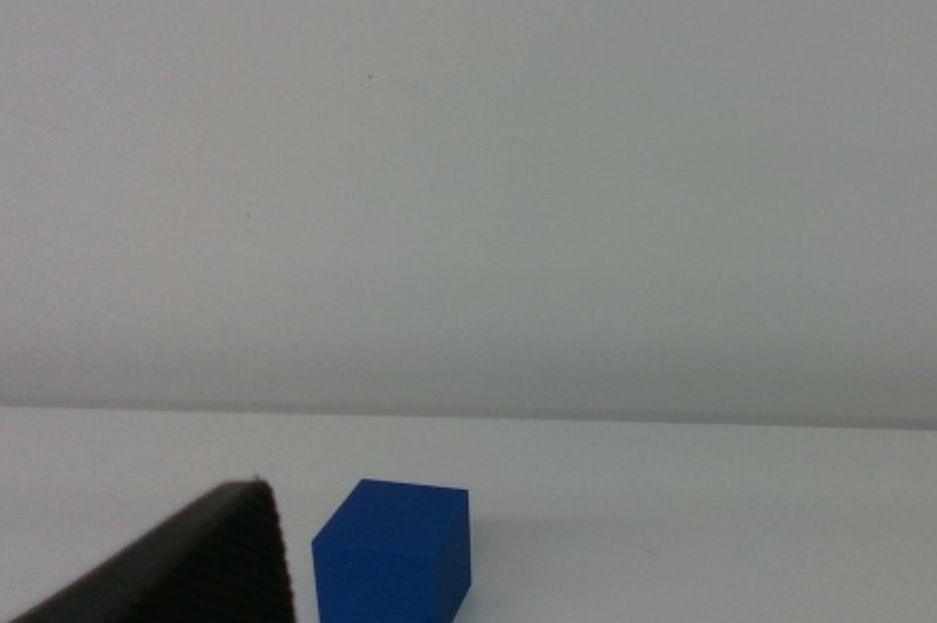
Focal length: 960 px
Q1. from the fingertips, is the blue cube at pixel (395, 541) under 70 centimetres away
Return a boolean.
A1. true

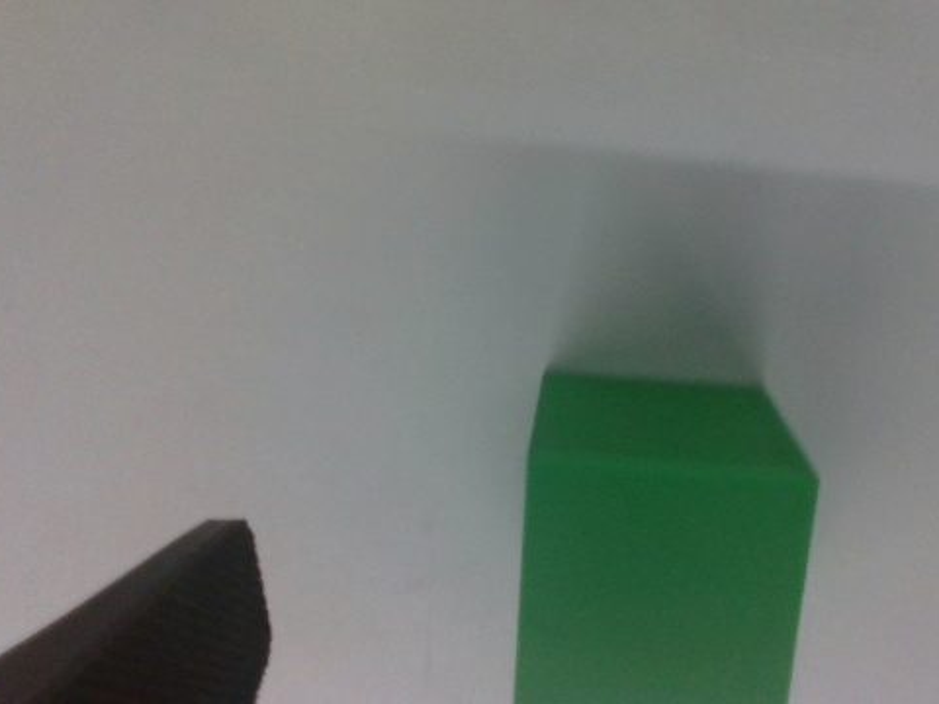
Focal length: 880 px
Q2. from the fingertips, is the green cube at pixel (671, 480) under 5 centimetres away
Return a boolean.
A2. true

